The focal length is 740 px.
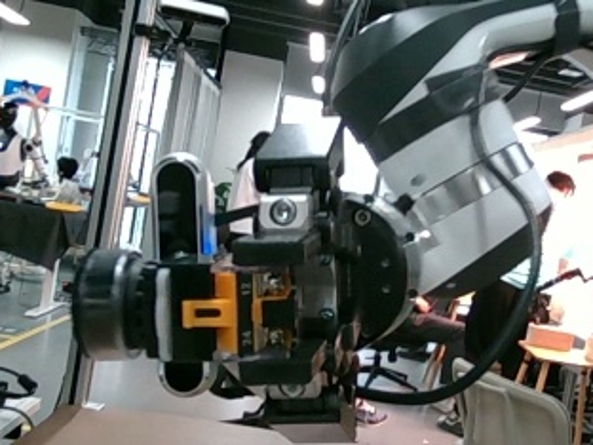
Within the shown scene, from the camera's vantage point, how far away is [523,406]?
1725 mm

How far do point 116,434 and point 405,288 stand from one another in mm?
1045

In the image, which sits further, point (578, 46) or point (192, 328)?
point (578, 46)

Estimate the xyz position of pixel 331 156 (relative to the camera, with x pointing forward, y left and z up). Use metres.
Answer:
(0.350, -0.017, 0.031)

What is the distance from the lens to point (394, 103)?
1.458 ft

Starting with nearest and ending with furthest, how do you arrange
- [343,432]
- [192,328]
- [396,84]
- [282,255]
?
[282,255], [192,328], [343,432], [396,84]

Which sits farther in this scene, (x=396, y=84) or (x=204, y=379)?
(x=396, y=84)

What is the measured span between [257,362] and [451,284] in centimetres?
14.3

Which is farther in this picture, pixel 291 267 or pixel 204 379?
pixel 204 379

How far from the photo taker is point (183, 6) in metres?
1.29

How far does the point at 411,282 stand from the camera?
0.40m

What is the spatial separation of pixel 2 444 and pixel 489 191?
107.2 centimetres

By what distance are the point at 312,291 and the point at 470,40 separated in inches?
8.54

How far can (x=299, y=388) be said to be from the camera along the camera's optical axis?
0.33 meters

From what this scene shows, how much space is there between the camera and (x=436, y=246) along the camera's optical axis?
41.8 centimetres

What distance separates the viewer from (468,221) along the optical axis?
419mm

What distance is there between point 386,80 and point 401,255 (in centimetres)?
12.1

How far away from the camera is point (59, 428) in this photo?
1305mm

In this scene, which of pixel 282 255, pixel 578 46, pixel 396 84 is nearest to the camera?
pixel 282 255

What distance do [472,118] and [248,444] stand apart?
1048 millimetres

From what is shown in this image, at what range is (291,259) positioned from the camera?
307 millimetres

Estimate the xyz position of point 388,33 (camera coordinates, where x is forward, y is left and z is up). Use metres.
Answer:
(0.457, -0.058, 0.117)

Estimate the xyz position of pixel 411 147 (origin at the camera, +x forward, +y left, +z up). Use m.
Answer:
(0.438, -0.069, 0.045)
